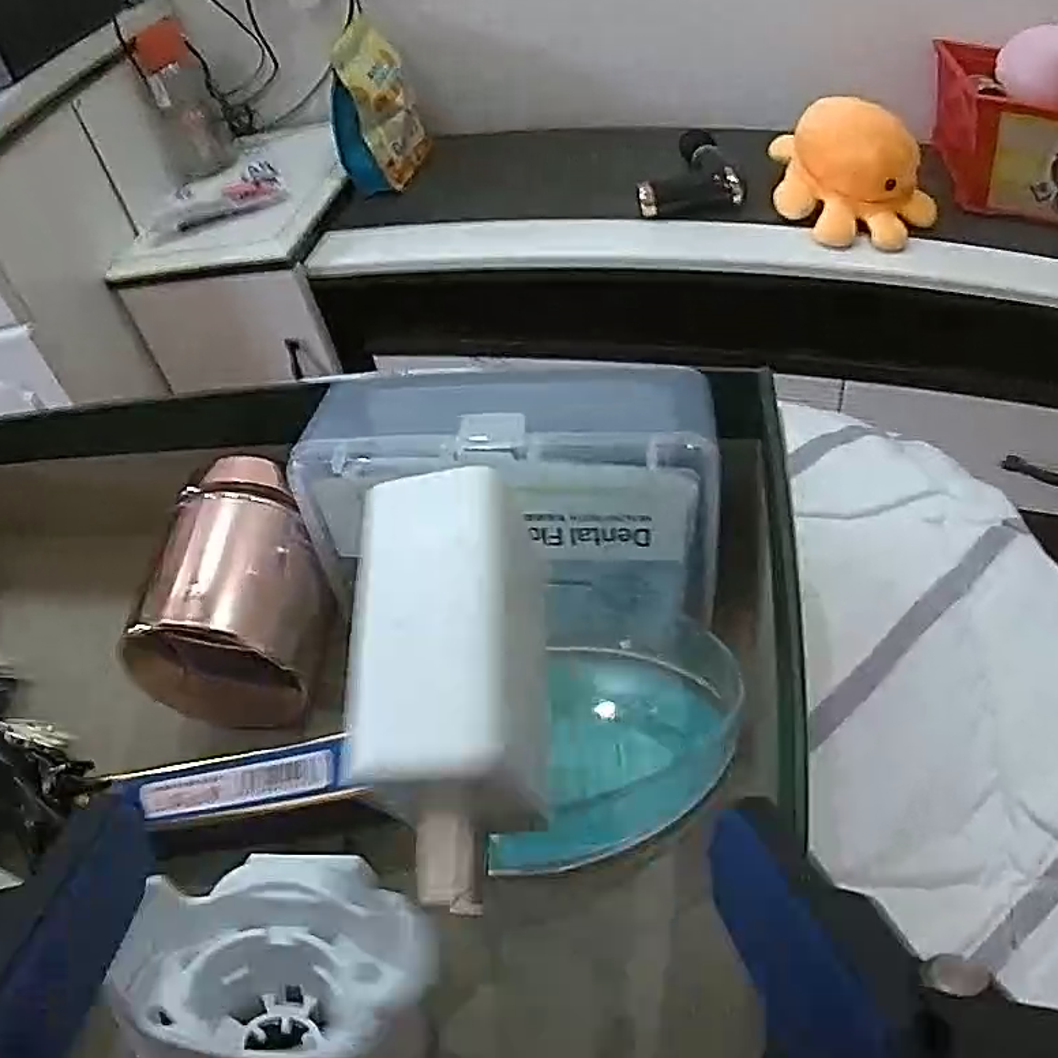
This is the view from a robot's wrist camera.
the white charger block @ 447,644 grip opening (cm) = 3.1
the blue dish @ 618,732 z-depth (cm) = 17.6
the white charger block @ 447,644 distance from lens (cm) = 12.2
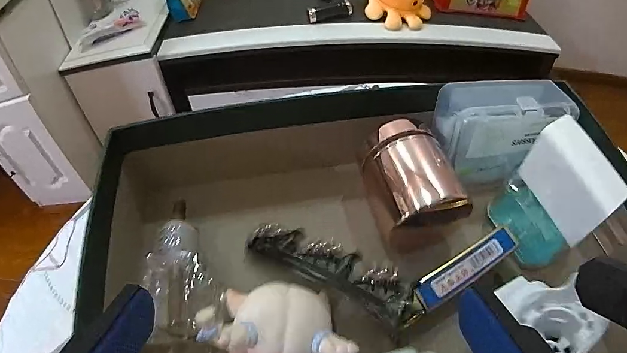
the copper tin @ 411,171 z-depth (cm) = 16.9
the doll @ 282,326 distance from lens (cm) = 12.8
